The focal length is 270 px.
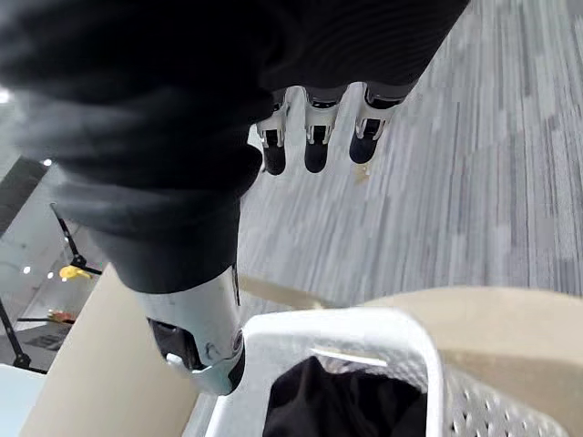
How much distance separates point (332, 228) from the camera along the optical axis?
1.35 metres

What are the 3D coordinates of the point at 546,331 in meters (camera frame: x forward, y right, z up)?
(0.175, 0.168, -0.066)

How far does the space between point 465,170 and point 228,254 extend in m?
0.95

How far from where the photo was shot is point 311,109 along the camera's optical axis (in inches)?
5.51

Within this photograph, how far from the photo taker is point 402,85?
0.08 metres

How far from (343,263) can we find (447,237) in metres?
0.45

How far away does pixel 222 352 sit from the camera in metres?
0.08

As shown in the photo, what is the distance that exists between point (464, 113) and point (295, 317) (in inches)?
38.97

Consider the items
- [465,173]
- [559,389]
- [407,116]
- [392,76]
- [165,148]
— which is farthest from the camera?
[407,116]

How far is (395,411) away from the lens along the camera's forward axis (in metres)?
0.23

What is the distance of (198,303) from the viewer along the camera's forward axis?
0.07 m

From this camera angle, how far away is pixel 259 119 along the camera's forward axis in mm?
55

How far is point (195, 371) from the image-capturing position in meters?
0.07

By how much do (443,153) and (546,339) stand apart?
89.6cm

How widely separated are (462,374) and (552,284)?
0.56 meters

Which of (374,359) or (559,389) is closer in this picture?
(559,389)

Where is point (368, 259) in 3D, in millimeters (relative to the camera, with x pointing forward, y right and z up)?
(1025, 313, -112)

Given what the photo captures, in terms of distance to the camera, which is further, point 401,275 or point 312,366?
point 401,275

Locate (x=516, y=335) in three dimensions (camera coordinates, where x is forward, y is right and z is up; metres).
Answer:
(0.187, 0.158, -0.073)

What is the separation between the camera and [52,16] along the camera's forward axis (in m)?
0.03

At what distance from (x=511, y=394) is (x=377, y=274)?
799mm

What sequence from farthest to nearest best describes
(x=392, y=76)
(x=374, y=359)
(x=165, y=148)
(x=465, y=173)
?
(x=465, y=173), (x=374, y=359), (x=392, y=76), (x=165, y=148)

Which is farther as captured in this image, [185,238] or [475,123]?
[475,123]
